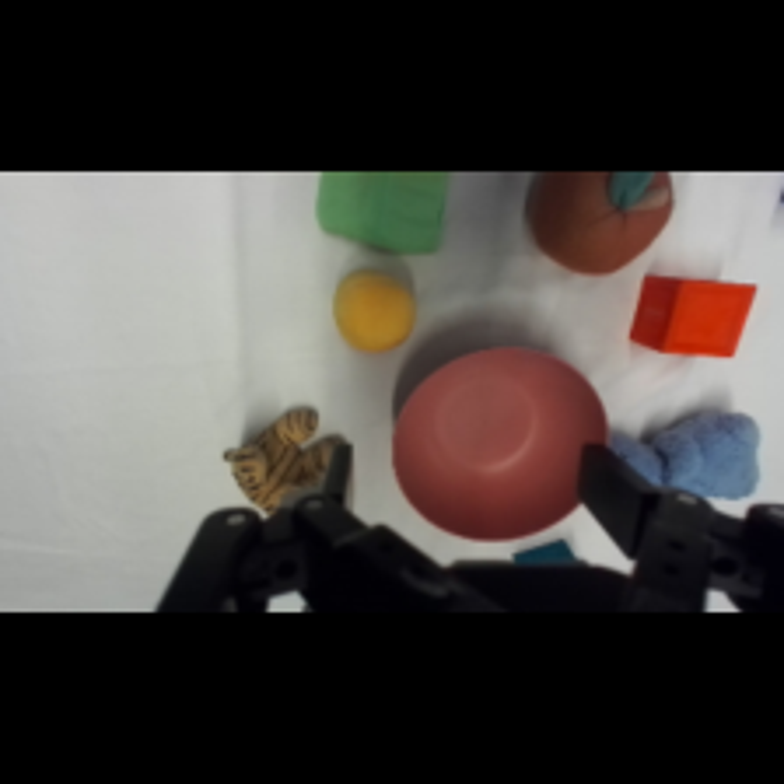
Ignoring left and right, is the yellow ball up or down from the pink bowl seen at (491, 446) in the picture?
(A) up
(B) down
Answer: (A)
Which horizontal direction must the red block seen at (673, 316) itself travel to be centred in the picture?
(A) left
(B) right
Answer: (A)
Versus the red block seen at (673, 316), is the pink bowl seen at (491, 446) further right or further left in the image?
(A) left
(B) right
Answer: (A)
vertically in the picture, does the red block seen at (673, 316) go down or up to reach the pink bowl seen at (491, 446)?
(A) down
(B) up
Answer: (A)
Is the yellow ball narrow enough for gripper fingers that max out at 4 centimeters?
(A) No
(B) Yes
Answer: (A)
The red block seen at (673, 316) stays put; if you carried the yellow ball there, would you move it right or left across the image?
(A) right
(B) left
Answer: (A)
